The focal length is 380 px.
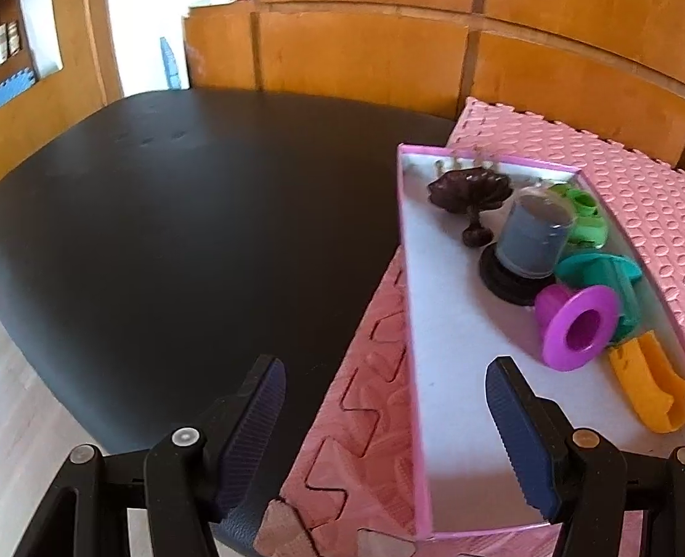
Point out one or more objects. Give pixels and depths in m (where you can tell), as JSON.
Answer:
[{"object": "black table", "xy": [171, 213], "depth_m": 0.359}, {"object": "grey cup", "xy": [528, 236], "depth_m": 0.203}, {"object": "orange scoop", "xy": [648, 388], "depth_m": 0.159}, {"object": "pink-rimmed tray", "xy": [416, 323]}, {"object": "dark stand", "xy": [470, 195], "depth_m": 0.255}, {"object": "purple spool", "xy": [578, 326], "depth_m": 0.194}]

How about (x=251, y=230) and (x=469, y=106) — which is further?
(x=469, y=106)

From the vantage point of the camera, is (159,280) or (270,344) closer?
(270,344)

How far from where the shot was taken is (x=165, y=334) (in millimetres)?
251

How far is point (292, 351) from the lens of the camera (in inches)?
9.17

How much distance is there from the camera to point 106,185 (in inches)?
16.57

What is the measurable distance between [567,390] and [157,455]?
0.208 m

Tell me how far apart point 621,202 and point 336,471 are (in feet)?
1.278

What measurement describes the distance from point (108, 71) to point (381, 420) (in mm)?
1940

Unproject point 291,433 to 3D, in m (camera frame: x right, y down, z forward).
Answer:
(-0.029, 0.083, 0.192)

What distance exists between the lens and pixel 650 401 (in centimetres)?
15.6

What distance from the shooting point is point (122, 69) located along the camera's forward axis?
1.386m

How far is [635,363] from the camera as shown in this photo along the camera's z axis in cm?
17.3

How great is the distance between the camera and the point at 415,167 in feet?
1.061

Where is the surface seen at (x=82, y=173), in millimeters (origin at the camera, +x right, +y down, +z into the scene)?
(-394, -148, 454)

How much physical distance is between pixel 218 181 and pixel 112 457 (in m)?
0.367

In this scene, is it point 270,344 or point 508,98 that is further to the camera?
point 508,98

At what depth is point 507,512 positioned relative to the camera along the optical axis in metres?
0.144
